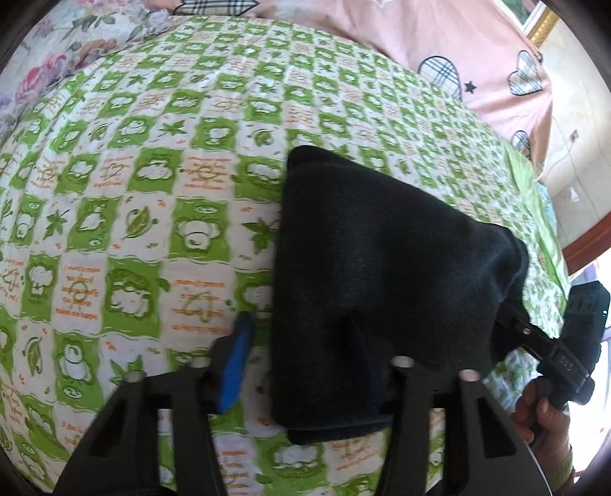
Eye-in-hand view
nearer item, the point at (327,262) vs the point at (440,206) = the point at (327,262)
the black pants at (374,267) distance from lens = 120 millimeters
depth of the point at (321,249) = 117 millimeters
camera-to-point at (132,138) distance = 143 millimeters
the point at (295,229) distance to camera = 125 millimeters
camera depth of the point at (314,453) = 97 millimeters
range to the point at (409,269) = 123 millimeters
